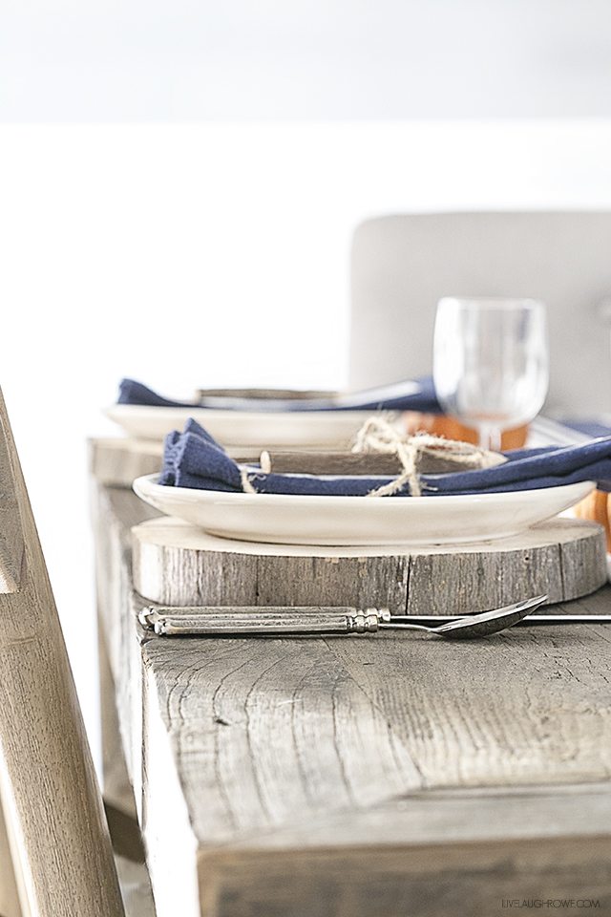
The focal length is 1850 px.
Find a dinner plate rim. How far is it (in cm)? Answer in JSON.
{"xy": [349, 499], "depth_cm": 97.7}
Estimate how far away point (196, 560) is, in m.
0.975
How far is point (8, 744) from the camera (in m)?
0.875
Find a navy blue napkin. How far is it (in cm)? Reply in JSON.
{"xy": [338, 403], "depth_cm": 150.8}
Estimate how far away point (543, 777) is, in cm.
73.8
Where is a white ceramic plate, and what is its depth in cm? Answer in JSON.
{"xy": [359, 513], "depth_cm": 97.7}
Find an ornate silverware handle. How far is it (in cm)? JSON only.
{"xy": [259, 620], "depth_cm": 91.8}
